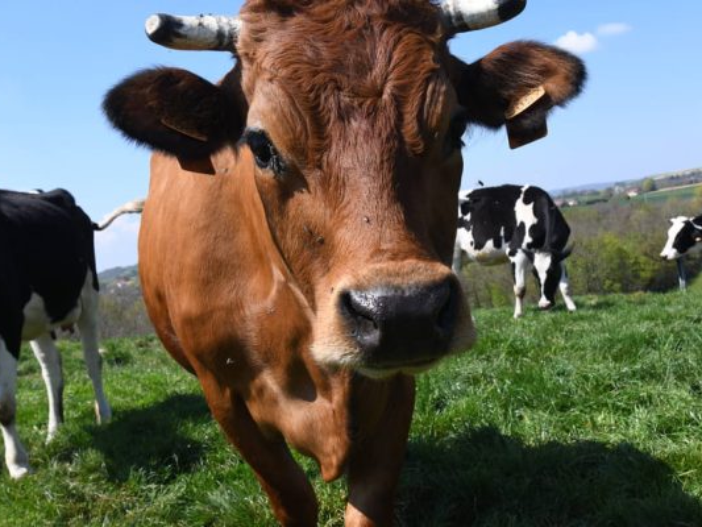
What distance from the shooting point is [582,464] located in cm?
394

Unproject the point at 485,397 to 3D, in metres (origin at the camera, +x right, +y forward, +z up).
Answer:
(0.95, 5.18, -0.94)

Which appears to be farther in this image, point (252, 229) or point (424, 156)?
point (252, 229)

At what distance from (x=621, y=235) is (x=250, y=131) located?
59101 mm

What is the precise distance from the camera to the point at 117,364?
39.9ft

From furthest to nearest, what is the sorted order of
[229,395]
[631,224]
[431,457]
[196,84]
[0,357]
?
[631,224]
[0,357]
[431,457]
[229,395]
[196,84]

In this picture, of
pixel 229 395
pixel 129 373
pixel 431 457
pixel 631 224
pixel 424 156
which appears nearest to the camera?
pixel 424 156

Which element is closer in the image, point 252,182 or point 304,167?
point 304,167

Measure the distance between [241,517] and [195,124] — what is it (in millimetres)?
2277

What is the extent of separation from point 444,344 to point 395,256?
0.29 meters

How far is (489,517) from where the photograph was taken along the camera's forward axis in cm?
366

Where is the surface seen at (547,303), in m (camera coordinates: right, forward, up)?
(3.52, 13.08, -0.72)

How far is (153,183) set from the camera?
201 inches

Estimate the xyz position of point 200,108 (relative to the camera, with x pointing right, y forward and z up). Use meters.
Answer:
(-0.58, 2.96, 0.60)

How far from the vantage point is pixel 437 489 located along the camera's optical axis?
13.4 ft

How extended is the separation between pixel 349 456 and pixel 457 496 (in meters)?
1.10

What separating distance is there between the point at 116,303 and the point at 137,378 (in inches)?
1661

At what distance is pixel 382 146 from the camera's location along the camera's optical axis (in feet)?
7.53

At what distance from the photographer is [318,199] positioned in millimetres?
2413

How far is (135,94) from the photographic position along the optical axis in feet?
9.77

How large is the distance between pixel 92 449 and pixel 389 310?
475 centimetres

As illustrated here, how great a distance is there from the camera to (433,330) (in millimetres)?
2054

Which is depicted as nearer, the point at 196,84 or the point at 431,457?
the point at 196,84
